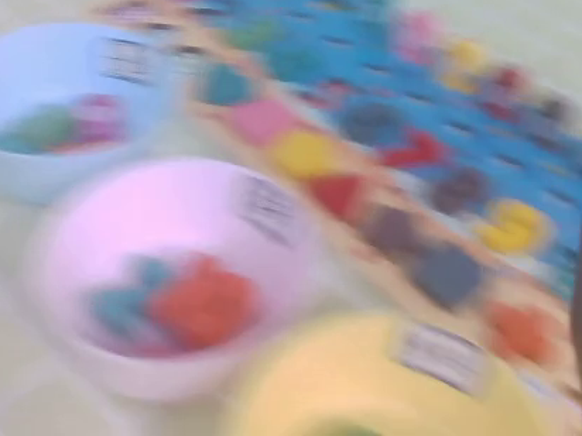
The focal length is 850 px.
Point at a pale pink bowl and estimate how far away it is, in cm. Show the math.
Position in the image: (175, 206)
Endpoints: (70, 347), (277, 185)
Size in pixels = √((277 - 70)² + (347 - 185)²) = 263 px
Real size ≈ 12.4 cm
Distance from the camera = focal length · real size / size in pixels = 850 · 12.4 / 263 = 40.1 cm
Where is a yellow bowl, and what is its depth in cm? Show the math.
Position in the image: (370, 373)
Endpoints: (253, 374), (514, 374)
Size in pixels = 514 - 253 = 261 px
Real size ≈ 10.6 cm
Distance from the camera = focal length · real size / size in pixels = 850 · 10.6 / 261 = 34.5 cm
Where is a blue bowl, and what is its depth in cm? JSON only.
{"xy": [31, 75], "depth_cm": 50.9}
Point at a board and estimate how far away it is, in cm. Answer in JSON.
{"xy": [399, 107], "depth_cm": 54.5}
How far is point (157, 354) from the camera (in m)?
0.380
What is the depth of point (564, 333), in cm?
42.1
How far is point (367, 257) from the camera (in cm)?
44.5
